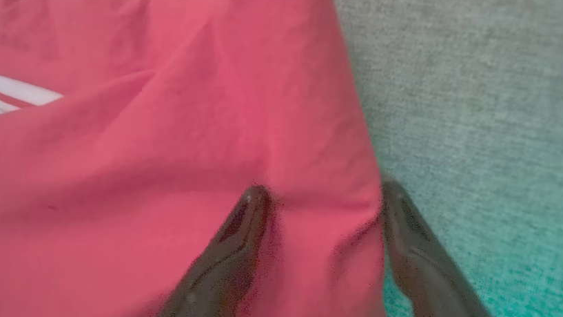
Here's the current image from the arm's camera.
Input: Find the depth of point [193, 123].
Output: 111 millimetres
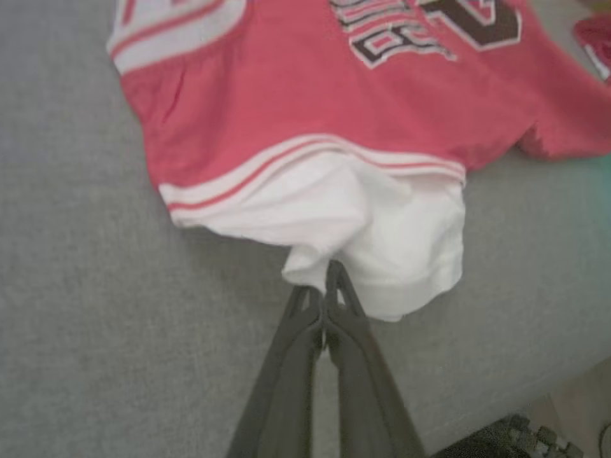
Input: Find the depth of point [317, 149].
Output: 141 millimetres
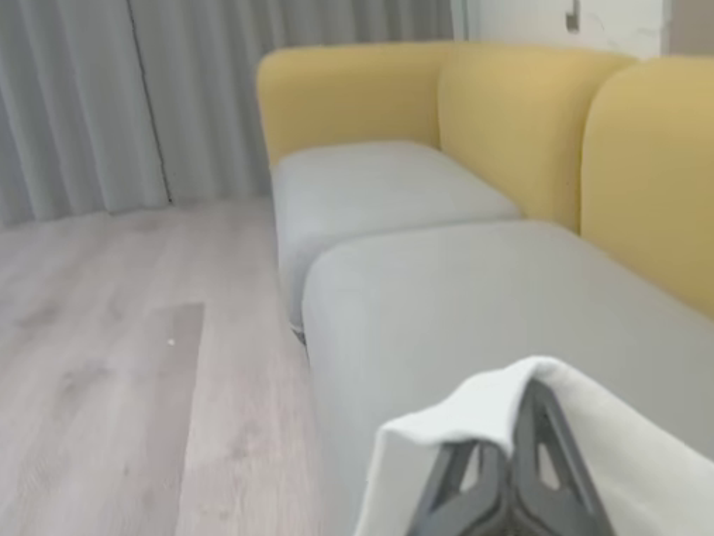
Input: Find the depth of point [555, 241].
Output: 1289 millimetres
